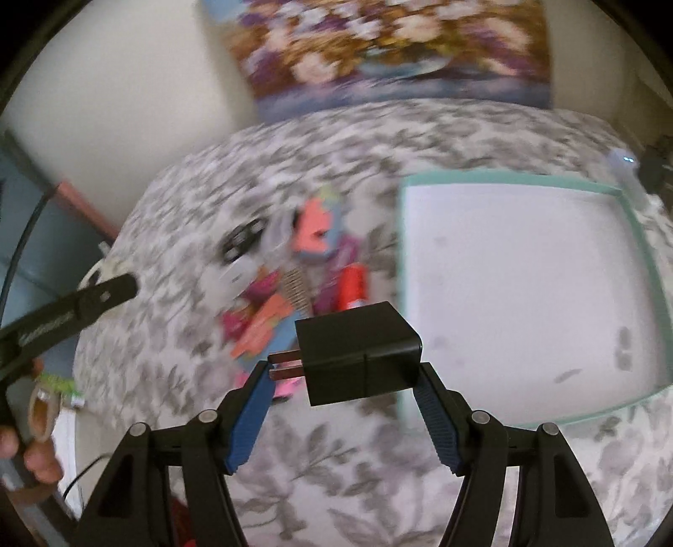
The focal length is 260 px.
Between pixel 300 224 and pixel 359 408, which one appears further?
pixel 300 224

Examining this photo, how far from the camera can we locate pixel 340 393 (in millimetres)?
106

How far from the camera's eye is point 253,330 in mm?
203

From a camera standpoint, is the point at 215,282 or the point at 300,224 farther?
the point at 215,282

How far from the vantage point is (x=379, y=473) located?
163 millimetres

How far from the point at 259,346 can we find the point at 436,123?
377mm

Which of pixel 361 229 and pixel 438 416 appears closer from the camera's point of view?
pixel 438 416

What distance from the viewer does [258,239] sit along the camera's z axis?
11.81 inches

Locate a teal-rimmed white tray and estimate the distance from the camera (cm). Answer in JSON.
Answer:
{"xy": [526, 274], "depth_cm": 18.5}

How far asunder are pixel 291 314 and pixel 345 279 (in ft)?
0.177

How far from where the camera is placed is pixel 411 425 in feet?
0.566

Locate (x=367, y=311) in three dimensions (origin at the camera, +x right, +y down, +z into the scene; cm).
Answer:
(1.2, 0.7, 12.2)

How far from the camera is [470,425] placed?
69 millimetres

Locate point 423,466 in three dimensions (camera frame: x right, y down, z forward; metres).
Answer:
(0.062, 0.127, 0.156)

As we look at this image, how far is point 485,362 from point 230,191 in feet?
1.387

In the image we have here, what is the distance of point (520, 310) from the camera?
176 mm

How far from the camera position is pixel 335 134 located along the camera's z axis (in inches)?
13.94

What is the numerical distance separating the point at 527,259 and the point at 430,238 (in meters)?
0.096

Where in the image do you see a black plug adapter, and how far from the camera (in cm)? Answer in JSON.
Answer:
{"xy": [358, 349], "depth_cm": 10.0}
